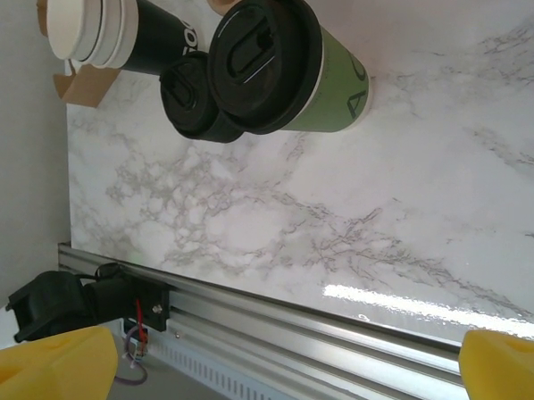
**Would the camera flash's light be stronger by the time it reached the black lid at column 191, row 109 than at the cup?**
no

**In a camera coordinate system whose z axis points into the scene, would the black lid sit at a higher z than the cup?**
yes

**If the arm slides the black lid to the right in the image, does that move it toward or away from the cup?**
toward

**To bring the cup into the middle of the view after focusing on the black lid, should I tell the operator to pan right or left?**
right

